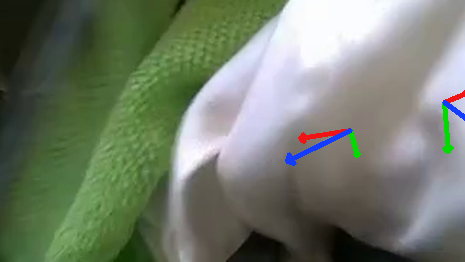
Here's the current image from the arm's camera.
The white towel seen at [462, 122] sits nine centimetres from the camera.
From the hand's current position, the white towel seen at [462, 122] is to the right.
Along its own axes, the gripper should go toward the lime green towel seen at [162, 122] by four centimetres left and three centimetres up.
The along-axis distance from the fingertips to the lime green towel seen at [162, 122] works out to one centimetre.
